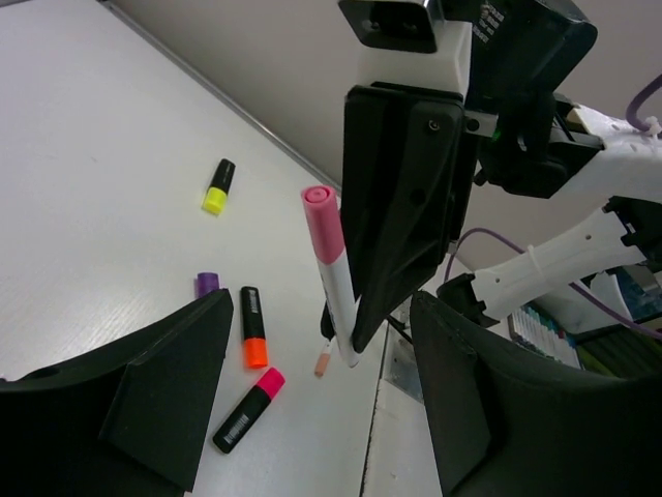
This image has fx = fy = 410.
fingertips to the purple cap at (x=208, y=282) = 0.37 metres
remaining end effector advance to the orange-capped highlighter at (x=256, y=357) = 0.13 metres
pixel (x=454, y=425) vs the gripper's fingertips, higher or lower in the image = lower
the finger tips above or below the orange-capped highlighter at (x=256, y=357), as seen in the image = above
